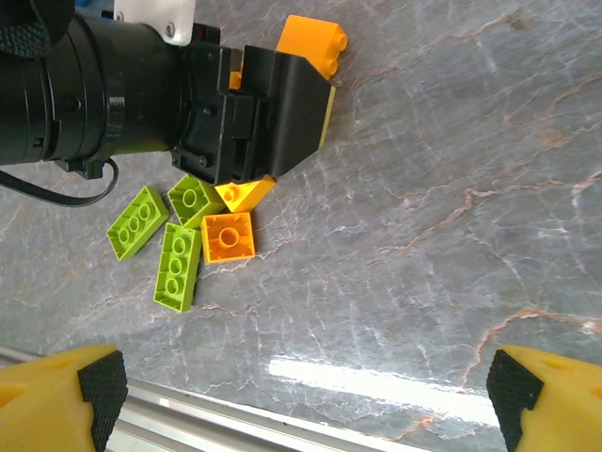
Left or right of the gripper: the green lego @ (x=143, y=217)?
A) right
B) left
B)
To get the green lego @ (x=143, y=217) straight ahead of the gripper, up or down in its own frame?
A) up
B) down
B)
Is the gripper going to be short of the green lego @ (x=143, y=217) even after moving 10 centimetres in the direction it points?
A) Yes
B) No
A)
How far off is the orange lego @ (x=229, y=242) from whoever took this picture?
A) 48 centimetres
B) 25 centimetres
B)
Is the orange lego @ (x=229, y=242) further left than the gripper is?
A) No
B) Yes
B)
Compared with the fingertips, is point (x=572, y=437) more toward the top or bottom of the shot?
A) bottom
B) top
A)
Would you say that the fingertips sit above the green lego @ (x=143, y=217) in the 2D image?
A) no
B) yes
A)
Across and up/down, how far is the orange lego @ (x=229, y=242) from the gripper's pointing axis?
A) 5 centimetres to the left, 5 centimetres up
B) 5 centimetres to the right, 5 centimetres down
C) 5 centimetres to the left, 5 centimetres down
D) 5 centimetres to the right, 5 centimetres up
C)
